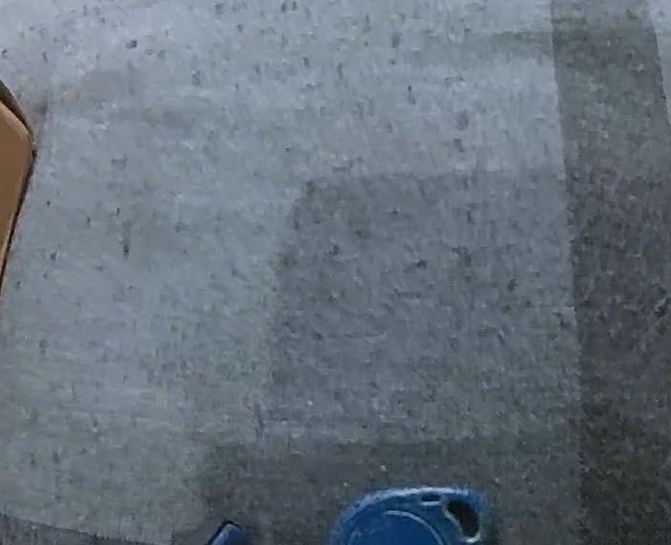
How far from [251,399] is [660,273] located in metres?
0.088

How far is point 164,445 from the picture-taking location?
4.73 inches

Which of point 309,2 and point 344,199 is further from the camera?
point 309,2

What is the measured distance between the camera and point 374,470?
0.106 meters

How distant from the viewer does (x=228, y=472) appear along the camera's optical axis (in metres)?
0.114

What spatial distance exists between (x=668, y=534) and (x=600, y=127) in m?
0.092

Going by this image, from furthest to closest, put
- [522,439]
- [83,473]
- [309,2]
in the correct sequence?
[309,2]
[83,473]
[522,439]

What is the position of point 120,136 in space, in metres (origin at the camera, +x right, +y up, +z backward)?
(-0.066, 0.041, -0.165)

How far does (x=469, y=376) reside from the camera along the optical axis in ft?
0.356

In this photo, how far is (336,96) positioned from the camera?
14.8cm

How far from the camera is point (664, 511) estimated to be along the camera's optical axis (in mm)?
87

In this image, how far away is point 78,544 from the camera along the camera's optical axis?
0.116m

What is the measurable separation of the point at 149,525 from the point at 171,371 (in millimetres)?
34

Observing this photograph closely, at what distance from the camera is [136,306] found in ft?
0.450

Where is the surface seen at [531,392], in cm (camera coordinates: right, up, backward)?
(3.6, -2.2, -10.4)

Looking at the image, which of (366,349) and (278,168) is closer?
(366,349)

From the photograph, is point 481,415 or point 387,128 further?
point 387,128

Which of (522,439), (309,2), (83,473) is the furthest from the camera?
(309,2)

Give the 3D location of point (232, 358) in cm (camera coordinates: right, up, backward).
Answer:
(-2.2, -1.8, -12.4)

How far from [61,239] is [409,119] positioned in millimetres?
101

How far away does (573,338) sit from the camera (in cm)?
10.6

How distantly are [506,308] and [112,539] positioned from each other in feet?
0.326

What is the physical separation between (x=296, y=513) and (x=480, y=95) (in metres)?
0.104
